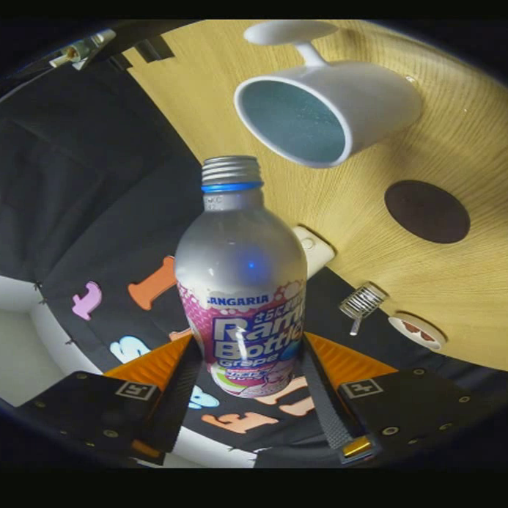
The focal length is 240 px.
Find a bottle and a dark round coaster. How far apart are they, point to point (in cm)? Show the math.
Bottle: at (240, 263), depth ≈ 8.7 cm
Dark round coaster: at (423, 206), depth ≈ 14.3 cm
Difference across the image ≈ 14.8 cm
Depth difference = 14.3 − 8.7 = 5.6 cm
Straight-line distance = √(difference across the image² + depth difference²) = √(14.8² + 5.6²) = 15.8 cm
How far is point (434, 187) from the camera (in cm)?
11.9
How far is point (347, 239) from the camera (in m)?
0.306
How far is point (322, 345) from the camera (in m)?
0.113
